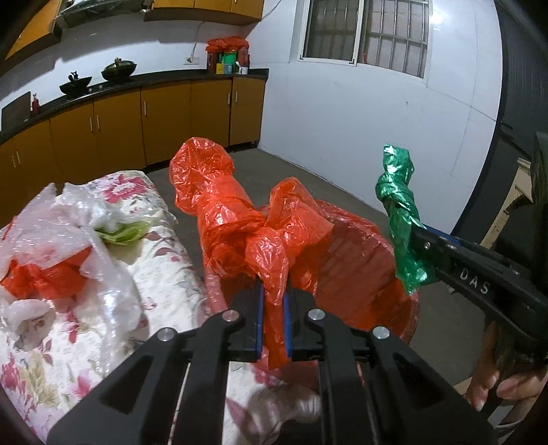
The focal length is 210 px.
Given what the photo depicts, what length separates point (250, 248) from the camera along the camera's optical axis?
110 millimetres

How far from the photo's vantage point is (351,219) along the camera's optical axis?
1.118ft

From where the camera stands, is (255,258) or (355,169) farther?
(355,169)

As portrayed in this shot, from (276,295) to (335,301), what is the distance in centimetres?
34.6

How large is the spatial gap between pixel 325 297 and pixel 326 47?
6.431ft

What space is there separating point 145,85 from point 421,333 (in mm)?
2209

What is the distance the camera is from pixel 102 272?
0.526 ft

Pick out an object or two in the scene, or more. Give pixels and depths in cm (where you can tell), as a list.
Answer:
- barred window (366, 30)
- white wall (360, 119): 123.9 cm

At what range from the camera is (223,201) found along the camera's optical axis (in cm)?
11.6

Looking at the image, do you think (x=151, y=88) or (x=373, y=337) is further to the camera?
(x=151, y=88)

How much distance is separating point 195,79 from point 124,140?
28.65 inches

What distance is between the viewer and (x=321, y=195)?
1.47 m

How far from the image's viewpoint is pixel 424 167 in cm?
101.1

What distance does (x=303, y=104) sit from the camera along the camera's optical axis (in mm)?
1531

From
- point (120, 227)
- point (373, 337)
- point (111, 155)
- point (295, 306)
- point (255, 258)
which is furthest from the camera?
point (111, 155)

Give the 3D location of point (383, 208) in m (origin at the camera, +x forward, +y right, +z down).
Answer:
(1.348, 0.788, -0.103)

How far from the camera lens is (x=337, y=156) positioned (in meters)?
1.50

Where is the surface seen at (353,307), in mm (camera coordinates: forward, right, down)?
(350, 151, 158)
